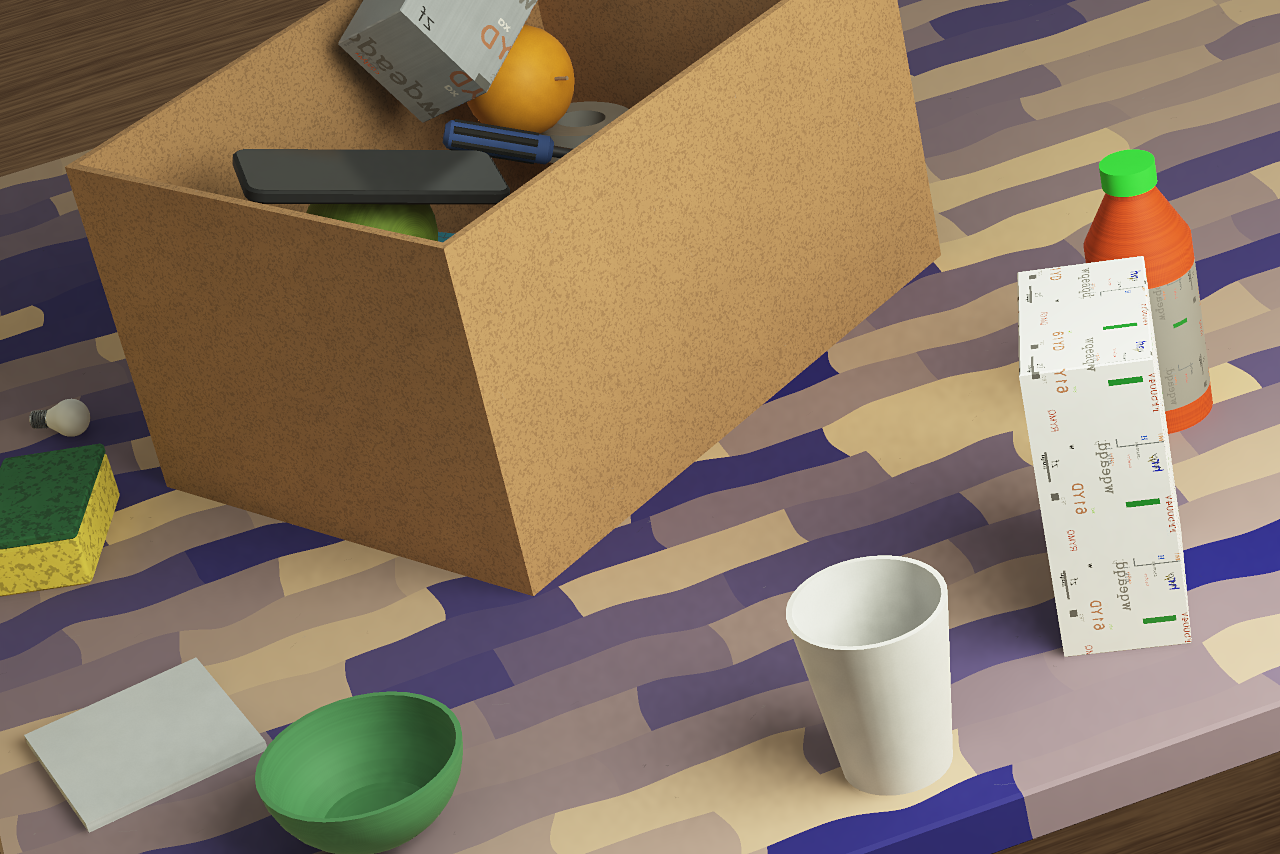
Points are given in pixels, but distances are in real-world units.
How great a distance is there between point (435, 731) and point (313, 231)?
286mm

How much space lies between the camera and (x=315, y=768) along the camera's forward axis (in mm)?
1685

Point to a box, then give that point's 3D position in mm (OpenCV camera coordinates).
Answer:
[1102, 456], at (225, 14, 1608)

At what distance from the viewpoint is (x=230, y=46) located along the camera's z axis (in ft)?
15.430

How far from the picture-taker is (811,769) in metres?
1.634

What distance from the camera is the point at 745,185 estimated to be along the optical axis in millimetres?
1895

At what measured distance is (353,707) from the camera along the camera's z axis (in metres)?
1.690

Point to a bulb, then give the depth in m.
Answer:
(63, 418), 2.068 m

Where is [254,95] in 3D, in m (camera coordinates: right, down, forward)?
(-0.233, -0.200, 1.991)

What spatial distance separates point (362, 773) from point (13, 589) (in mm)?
335

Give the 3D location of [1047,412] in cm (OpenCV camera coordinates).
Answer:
(19.7, -0.7, 159.7)

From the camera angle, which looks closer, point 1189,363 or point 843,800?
point 843,800

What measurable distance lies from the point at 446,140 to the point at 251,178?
18.1 cm

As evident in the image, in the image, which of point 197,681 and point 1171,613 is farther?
point 197,681

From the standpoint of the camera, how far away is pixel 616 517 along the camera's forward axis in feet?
6.109

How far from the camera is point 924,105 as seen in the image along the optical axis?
2.248 metres

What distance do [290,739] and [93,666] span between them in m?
0.214

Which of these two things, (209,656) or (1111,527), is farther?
(209,656)

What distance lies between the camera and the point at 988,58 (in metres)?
2.291
